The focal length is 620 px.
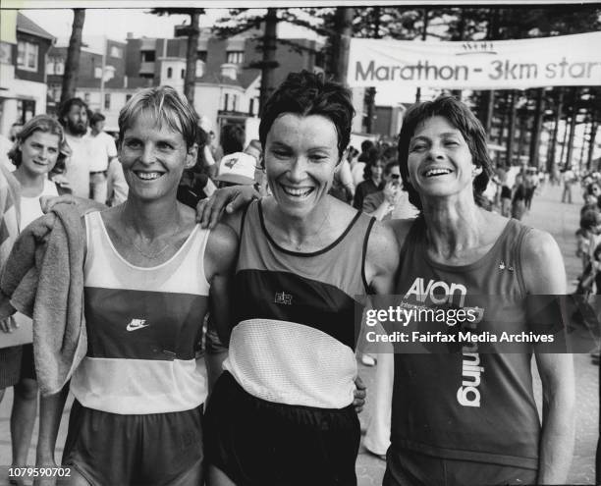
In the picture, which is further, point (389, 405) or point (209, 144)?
point (209, 144)

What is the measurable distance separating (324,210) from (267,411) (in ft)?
2.29

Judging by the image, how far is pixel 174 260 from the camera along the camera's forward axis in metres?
2.12

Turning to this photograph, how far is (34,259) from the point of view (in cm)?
217

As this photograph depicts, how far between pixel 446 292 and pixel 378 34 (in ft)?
90.9

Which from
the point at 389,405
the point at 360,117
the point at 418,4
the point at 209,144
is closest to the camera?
the point at 418,4

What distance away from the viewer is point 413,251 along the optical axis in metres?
2.06

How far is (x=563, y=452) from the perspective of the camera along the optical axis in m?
1.82

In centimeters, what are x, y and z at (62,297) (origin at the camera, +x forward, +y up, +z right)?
(203, -18, -77)

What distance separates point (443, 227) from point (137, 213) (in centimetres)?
105

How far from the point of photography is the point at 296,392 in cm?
203

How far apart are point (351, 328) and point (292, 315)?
21 centimetres

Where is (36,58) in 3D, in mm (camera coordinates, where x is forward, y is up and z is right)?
(37156, 10981, -15683)

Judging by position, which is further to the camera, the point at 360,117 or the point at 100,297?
the point at 360,117

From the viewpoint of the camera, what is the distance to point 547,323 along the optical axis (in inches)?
72.7

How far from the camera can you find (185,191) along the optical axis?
3.50m

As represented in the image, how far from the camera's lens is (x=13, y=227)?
3.19 m

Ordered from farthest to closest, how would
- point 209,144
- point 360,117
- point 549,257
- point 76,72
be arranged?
1. point 360,117
2. point 76,72
3. point 209,144
4. point 549,257

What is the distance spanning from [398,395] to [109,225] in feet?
3.74

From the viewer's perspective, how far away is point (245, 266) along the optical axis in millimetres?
2074

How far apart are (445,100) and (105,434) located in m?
1.56

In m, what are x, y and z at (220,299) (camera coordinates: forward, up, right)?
(2.19, -0.20, -0.28)

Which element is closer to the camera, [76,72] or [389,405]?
[389,405]
